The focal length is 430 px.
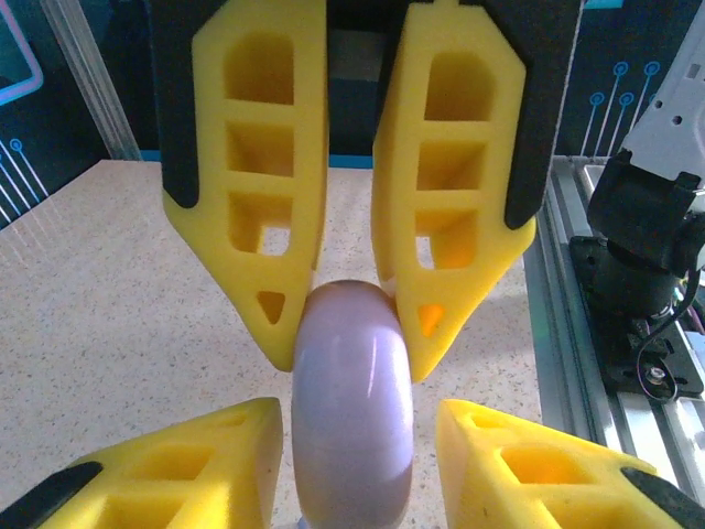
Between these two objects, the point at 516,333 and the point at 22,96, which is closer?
the point at 516,333

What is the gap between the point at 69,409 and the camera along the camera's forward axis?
1.198 ft

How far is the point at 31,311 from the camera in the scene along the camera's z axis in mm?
466

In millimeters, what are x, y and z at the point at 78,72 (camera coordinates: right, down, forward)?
(-450, -315, 697)

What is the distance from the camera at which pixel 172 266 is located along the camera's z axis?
51.1 centimetres

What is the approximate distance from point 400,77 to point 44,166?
2.575ft

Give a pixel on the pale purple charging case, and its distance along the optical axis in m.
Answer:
[353, 364], 0.066 m

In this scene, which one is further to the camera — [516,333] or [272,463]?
[516,333]

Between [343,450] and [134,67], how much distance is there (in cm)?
82.0

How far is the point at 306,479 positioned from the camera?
0.215 feet

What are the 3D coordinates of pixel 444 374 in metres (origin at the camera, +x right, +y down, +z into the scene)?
(0.078, 0.094, 0.365)

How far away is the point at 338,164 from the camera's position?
701 millimetres

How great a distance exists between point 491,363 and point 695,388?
0.153 meters

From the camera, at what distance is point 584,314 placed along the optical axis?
16.07 inches

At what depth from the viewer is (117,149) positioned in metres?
0.783

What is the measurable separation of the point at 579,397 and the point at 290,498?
0.242m

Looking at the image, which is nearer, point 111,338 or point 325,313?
point 325,313

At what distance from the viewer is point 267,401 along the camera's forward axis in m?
0.082
